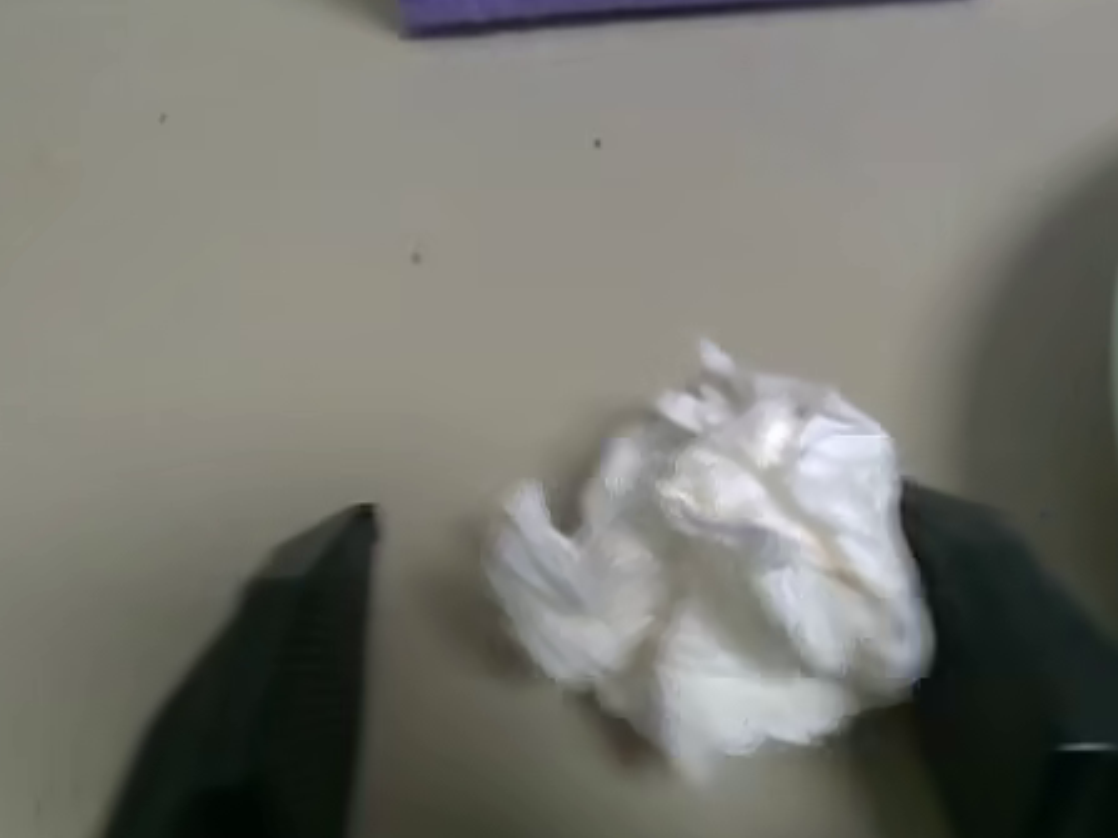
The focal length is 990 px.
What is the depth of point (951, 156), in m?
0.170
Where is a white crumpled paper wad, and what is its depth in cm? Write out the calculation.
Position in the image: (724, 549)
Endpoints: (620, 431), (843, 727)
Size in pixels = √((843 − 620)² + (727 − 431)²) = 371 px
Actual size ≈ 4.0 cm
Depth = focal length × actual size / size in pixels = 990 × 4.0 / 371 = 10.7 cm
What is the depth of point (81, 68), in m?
0.203
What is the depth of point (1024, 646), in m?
0.090
